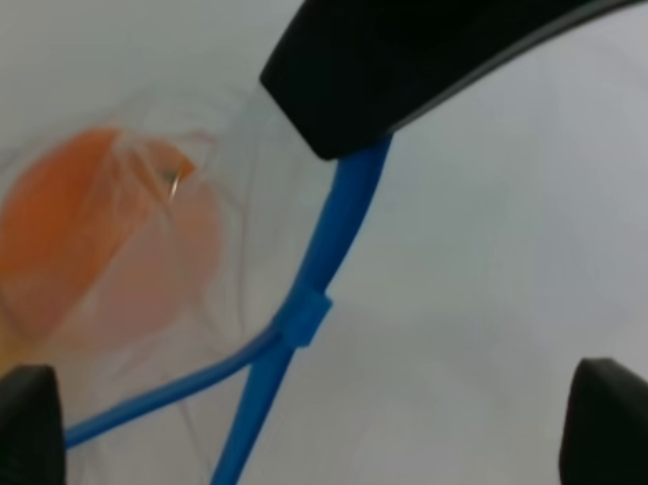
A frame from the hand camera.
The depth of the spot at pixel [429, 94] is 4.8 inches.
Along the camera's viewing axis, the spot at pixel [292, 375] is 12.6 inches out.
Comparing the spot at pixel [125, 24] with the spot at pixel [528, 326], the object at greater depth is the spot at pixel [125, 24].
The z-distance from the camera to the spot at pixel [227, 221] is 14.1 inches.
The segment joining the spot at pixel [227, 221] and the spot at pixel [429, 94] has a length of 9.6 inches.
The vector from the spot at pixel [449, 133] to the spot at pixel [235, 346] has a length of 5.2 inches.
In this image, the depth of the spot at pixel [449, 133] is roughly 14.4 inches.
